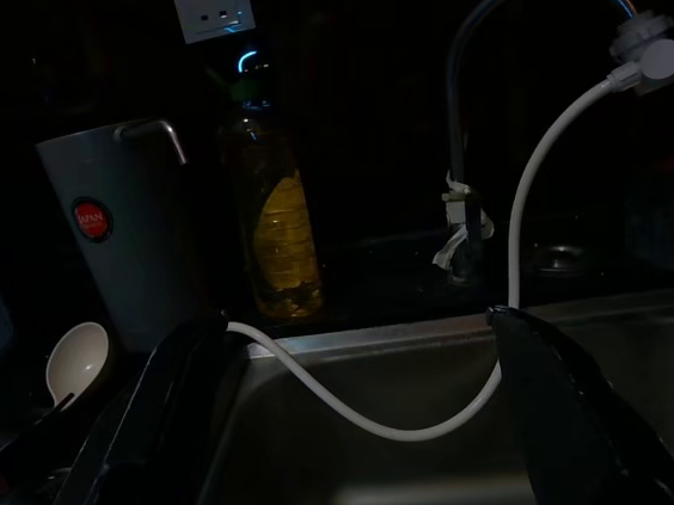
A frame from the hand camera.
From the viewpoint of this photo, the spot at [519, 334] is 9.5 centimeters away.
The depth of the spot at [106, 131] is 44.3 centimeters.
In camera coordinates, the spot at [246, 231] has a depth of 54.8 centimeters.
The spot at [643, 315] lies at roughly 49.6 centimeters from the camera.
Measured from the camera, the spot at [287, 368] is 51.3 centimeters away.
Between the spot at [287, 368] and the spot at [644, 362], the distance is 36.7 centimeters.
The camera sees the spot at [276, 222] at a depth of 53.2 centimeters.
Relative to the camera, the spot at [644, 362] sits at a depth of 50.2 centimeters.
